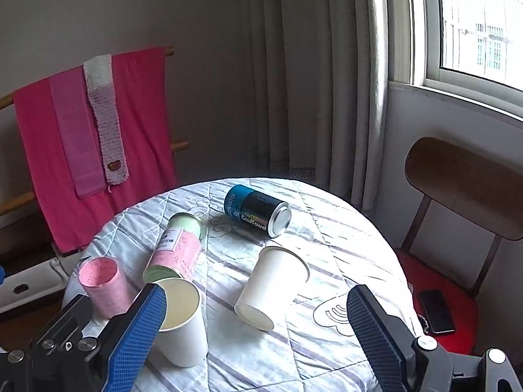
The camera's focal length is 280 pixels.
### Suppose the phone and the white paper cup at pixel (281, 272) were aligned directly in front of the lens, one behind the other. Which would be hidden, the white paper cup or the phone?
The phone

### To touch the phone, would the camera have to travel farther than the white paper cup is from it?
Yes

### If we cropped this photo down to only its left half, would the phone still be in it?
No

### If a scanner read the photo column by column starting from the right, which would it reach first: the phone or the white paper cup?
The phone

